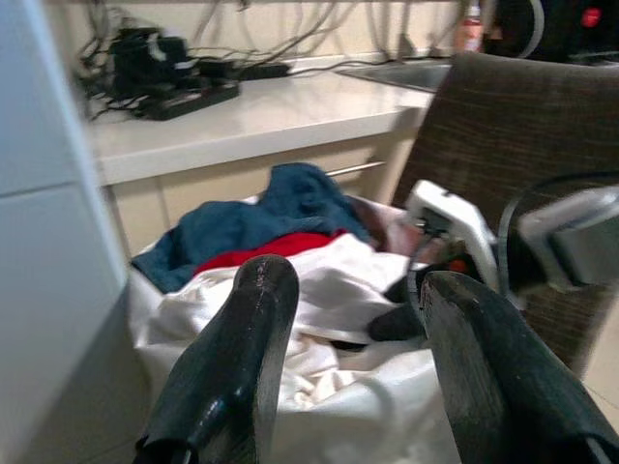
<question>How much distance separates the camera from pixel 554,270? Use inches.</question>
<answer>Roughly 11 in</answer>
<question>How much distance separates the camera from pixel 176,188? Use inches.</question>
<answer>Roughly 23 in</answer>
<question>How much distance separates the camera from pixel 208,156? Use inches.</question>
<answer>Roughly 23 in</answer>
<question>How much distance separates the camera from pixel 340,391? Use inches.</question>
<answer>Roughly 10 in</answer>
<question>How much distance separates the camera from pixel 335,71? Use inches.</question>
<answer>Roughly 44 in</answer>
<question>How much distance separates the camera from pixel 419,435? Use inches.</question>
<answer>Roughly 11 in</answer>
